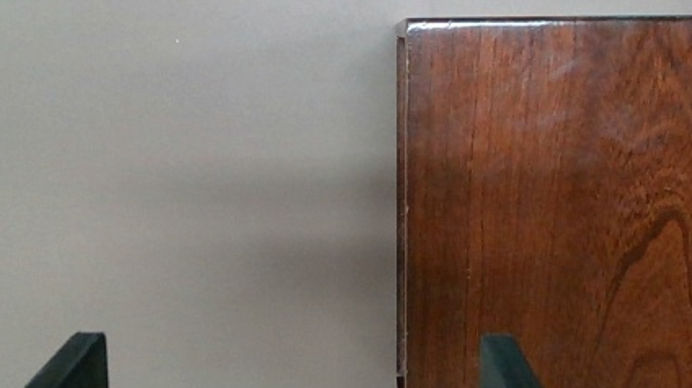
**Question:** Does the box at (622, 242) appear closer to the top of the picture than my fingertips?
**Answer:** Yes.

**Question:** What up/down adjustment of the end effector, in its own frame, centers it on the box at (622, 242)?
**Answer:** It's 3.1 cm down in the gripper's frame.

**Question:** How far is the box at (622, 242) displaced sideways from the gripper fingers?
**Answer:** Close to 18.1 cm right.

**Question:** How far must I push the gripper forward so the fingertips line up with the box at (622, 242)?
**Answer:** 20.8 cm ahead.

